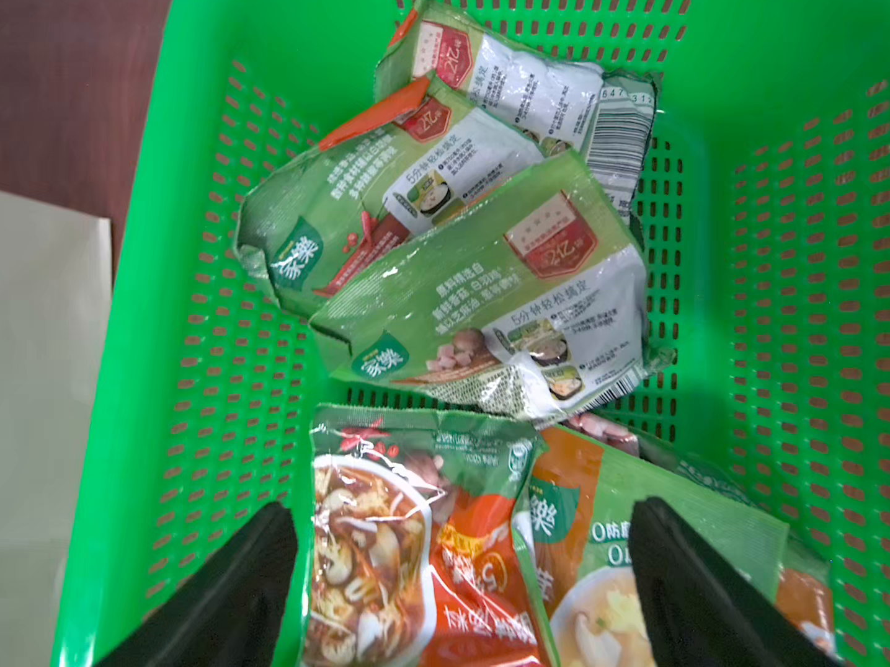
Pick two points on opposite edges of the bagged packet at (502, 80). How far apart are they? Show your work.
Actual size ≈ 12.1 cm
Opposite edges: (399, 28), (646, 153)
Apparent size = √((646 - 399)² + (153 - 28)²) = 277 px
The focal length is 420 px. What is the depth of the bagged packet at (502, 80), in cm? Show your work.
Depth = focal length · actual size / apparent size = 420 · 12.1 / 277 = 18.3 cm
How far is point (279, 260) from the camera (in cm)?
17.2
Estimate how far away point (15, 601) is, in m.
0.169
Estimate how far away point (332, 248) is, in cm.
17.4
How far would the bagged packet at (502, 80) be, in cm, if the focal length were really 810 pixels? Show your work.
Depth = focal length · actual size / apparent size = 810 · 12.1 / 277 = 35.4 cm
